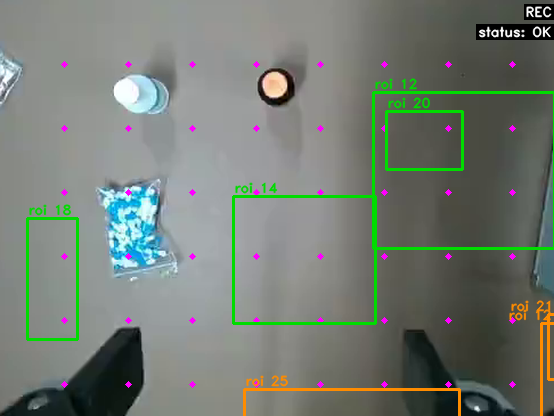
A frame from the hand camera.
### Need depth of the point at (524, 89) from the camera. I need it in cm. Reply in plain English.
The scene depth at the point at (524, 89) is 58.3 cm.

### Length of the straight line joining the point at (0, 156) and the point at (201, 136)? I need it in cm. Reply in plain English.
The point at (0, 156) and the point at (201, 136) sit about 28.5 cm from each other.

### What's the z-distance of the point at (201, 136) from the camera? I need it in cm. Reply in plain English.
The distance from the camera to the point at (201, 136) is 61.5 cm.

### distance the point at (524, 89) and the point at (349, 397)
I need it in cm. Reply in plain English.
Straight-line distance, the point at (524, 89) to the point at (349, 397): 51.7 cm.

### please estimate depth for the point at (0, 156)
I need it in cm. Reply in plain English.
From the viewpoint of this photo, the point at (0, 156) is 63.3 cm away.

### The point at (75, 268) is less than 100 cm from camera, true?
yes

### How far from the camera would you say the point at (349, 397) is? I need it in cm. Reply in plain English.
From the lens, the point at (349, 397) is about 68.1 cm away.

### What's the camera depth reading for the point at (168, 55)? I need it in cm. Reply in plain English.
Seen from the camera, the point at (168, 55) lies at a depth of 59.6 cm.

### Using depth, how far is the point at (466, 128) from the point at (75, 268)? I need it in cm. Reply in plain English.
The estimated distance from the point at (75, 268) to the point at (466, 128) is 59.3 cm.

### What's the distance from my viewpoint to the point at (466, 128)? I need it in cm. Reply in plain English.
Looking through the camera, the point at (466, 128) is about 59.7 cm away.

